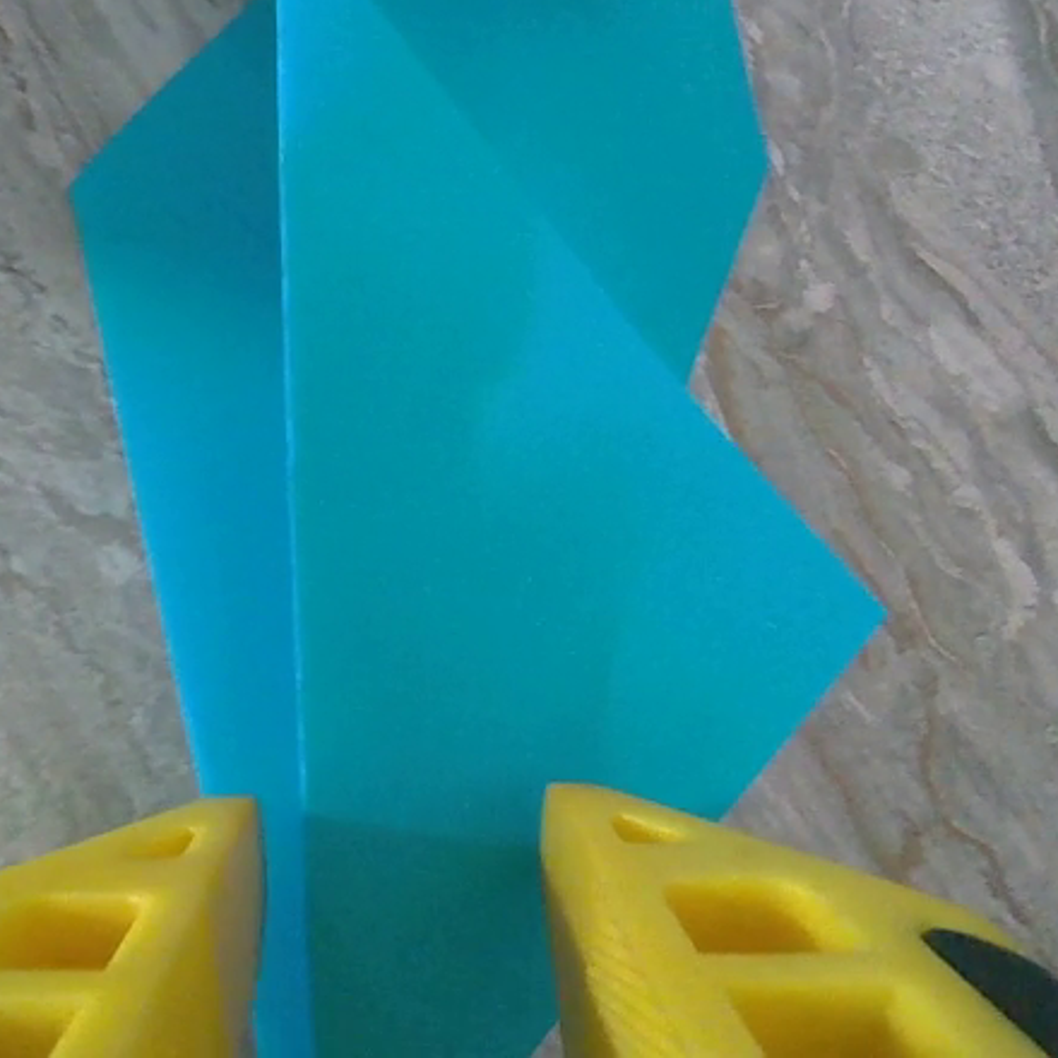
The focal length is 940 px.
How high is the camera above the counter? The camera is at 11.5 cm.
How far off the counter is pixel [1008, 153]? It's 0.0 cm up.
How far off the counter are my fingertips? The drop is 2.1 cm.
